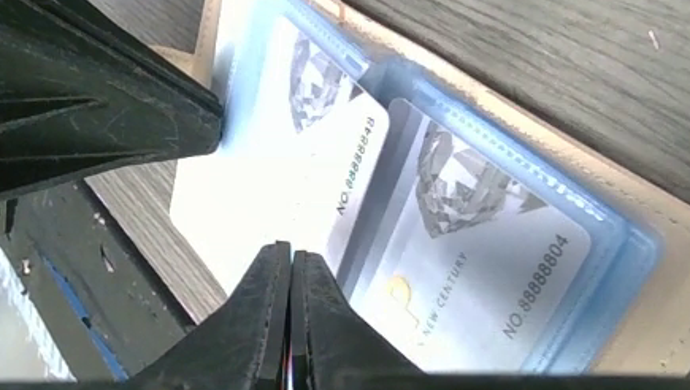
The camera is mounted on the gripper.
depth of pixel (308,214)
In centimeters, please. Use a full sentence. The estimated depth of pixel (308,214) from the camera is 18.1 cm.
depth of pixel (457,141)
In centimeters, please. Use a full sentence. The estimated depth of pixel (457,141) from the camera is 14.2 cm.
depth of pixel (230,45)
In centimeters, please. Use a full sentence. The estimated depth of pixel (230,45) from the camera is 19.7 cm.
depth of pixel (95,156)
In centimeters, please. Use a full sentence. The estimated depth of pixel (95,156) from the camera is 19.6 cm.
